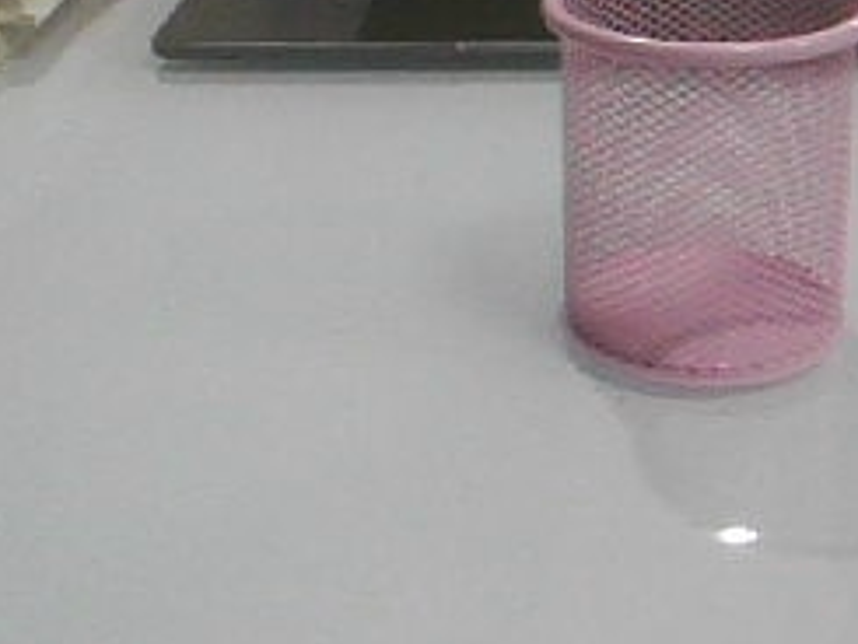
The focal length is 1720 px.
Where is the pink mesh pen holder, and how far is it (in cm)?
(709, 92), 42.7 cm
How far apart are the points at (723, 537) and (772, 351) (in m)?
0.07
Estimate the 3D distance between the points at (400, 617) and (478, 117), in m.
0.31
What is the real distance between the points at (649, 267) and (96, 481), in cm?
14.9
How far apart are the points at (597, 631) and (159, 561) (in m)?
0.10
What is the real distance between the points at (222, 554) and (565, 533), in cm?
8.0
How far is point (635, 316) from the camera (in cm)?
45.9
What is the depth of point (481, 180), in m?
0.61
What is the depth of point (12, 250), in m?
0.55
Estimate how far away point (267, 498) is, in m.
0.42
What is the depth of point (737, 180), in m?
0.44
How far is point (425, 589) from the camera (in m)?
0.39
